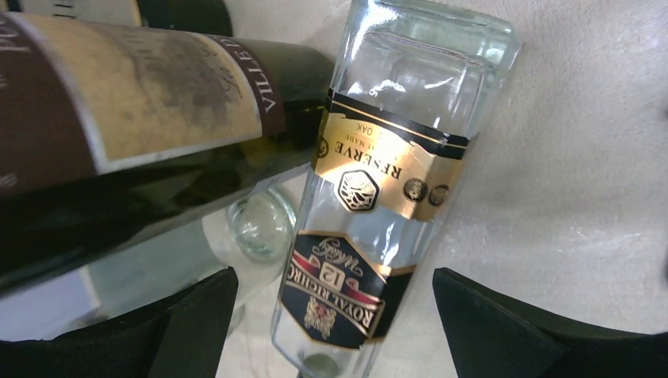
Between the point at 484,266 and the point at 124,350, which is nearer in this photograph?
the point at 124,350

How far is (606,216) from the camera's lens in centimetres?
15.6

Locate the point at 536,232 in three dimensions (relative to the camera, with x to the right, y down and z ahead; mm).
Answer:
(100, 20, 173)

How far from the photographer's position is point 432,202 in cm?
13.7

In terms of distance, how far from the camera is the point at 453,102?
0.12 m

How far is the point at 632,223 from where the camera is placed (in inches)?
5.98

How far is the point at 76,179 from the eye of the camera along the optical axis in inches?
3.17

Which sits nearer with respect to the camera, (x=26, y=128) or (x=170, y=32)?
(x=26, y=128)

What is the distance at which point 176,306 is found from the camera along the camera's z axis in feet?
0.31

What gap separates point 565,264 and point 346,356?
0.12 meters

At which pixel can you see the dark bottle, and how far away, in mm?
(118, 157), 88 mm

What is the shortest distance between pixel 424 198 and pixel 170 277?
0.597 feet

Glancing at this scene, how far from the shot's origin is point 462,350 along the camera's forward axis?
115 millimetres

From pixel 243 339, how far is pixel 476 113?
0.31 m

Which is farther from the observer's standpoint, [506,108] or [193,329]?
[506,108]

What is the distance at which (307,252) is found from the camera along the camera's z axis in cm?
16.6

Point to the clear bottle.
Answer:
(378, 197)

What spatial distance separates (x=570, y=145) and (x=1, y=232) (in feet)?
0.65

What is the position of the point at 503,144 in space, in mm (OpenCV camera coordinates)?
(81, -24, 169)
